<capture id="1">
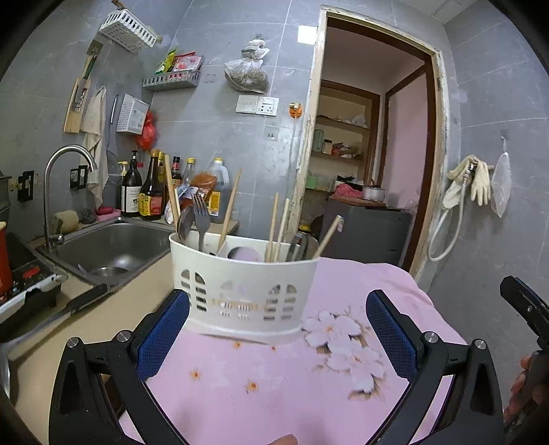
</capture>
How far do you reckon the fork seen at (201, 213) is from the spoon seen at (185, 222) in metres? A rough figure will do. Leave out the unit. 0.04
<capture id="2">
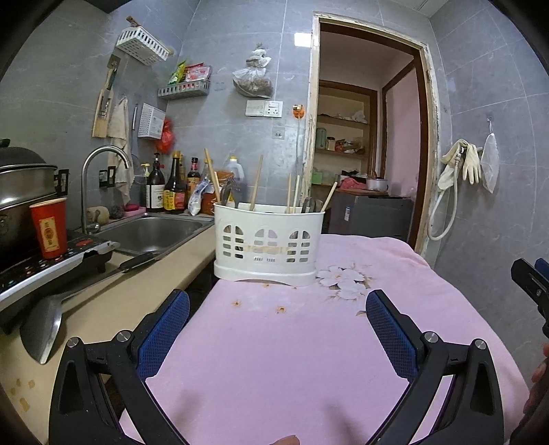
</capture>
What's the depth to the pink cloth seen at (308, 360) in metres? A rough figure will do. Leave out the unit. 0.18
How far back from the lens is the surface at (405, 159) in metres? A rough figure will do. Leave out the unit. 1.40
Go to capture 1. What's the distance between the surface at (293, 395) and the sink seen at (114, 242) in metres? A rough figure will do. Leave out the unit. 0.72
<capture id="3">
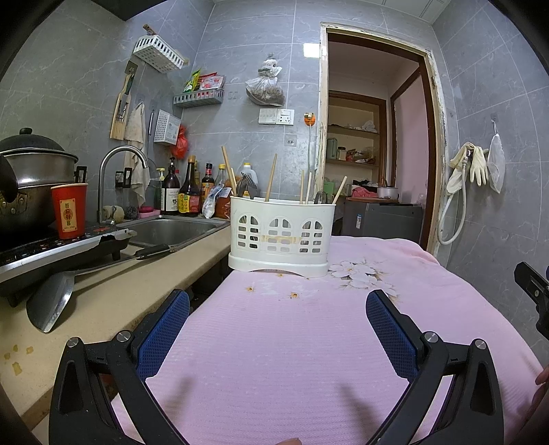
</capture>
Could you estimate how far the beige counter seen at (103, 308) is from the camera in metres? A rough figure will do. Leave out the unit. 0.17
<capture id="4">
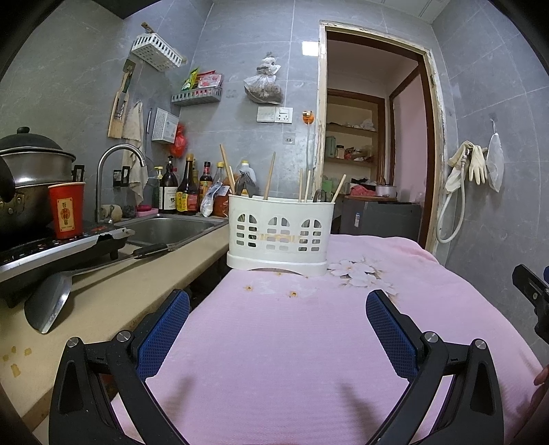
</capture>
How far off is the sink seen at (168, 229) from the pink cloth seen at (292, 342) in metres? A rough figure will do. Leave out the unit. 0.75
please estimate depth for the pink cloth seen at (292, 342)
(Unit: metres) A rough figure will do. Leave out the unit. 0.18
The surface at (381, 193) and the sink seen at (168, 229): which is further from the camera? surface at (381, 193)
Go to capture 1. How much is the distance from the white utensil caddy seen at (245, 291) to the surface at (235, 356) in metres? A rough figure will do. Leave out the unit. 0.09
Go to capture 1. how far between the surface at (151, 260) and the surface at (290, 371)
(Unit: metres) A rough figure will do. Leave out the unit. 0.35
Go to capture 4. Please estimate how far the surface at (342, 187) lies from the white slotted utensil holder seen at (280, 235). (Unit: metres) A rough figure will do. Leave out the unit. 1.96
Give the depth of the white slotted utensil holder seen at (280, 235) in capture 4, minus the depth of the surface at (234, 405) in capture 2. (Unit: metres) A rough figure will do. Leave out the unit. 0.21
